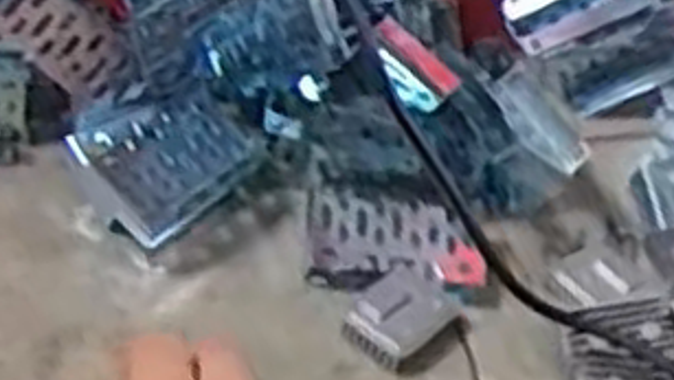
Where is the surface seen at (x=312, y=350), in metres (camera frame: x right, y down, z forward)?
(-0.010, 0.066, 0.597)

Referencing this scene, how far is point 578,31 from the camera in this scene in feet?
2.41

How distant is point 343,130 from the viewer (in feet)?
2.15

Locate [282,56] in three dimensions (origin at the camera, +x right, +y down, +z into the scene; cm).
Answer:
(-2.5, -6.1, 65.4)

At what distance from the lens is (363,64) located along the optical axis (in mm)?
641

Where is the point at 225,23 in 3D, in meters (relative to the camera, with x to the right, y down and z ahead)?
(-0.050, -0.075, 0.641)

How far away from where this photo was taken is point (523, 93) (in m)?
0.68

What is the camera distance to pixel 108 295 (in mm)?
596

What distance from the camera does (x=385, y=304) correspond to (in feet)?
2.01

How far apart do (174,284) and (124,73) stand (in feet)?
0.35

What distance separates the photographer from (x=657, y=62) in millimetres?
740

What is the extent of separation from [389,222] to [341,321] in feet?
0.18

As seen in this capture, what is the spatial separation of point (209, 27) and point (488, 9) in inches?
6.83

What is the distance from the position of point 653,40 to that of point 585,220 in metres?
0.11

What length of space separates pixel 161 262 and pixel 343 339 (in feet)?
0.28

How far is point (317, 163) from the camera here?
0.66m

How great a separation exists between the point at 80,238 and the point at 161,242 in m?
0.04

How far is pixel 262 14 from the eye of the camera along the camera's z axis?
63.7cm
